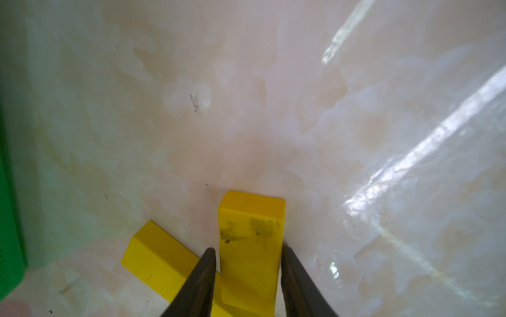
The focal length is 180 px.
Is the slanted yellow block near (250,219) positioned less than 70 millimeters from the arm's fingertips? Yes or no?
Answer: yes
